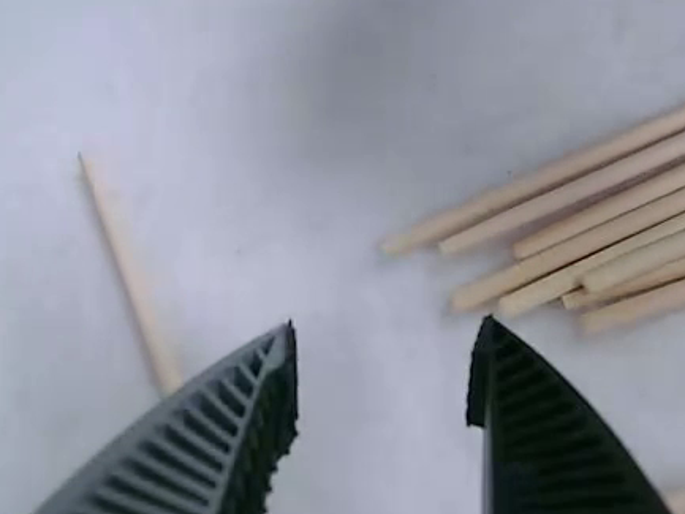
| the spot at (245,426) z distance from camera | 10.2 centimetres |
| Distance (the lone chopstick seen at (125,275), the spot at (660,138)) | 15.4 centimetres |
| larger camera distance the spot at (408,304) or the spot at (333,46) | the spot at (333,46) |
